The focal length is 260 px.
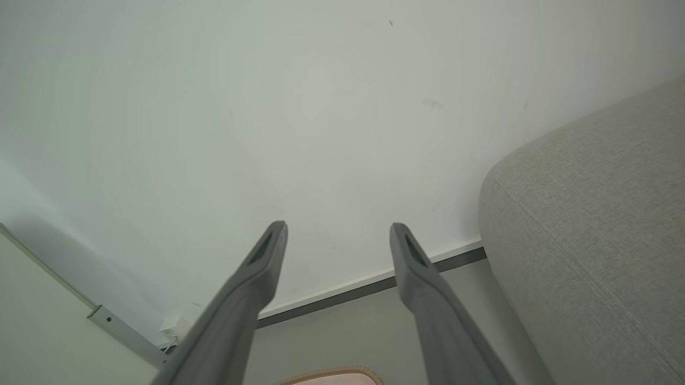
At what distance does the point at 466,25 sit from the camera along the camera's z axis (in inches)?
17.56

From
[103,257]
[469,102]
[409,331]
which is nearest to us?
[469,102]

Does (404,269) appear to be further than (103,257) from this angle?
No

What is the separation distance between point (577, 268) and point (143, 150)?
32.08 inches

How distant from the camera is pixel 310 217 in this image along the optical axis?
672 millimetres

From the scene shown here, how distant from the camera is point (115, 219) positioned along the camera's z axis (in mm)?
719

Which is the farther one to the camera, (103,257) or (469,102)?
(103,257)

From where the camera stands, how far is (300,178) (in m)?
0.618

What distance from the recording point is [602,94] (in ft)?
1.578

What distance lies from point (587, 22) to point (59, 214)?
4.384 feet

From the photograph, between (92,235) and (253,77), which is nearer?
(253,77)

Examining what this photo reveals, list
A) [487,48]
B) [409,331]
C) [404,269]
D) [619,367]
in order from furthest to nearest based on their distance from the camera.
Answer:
[409,331]
[487,48]
[619,367]
[404,269]

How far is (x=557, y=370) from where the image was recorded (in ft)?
1.001

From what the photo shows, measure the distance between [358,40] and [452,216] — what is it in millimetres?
440

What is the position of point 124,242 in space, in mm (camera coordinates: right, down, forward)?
(-651, 90, 760)

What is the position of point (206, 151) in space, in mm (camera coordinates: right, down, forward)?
(-314, -142, 599)

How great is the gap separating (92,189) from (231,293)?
0.876m

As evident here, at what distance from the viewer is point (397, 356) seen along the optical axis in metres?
0.599

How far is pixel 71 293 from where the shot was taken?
0.682 meters

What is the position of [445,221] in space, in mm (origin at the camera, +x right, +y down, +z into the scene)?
(258, 21, 653)

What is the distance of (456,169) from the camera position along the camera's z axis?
1.907 feet

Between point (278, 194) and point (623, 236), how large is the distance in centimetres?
59.3

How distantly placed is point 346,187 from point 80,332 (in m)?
0.819
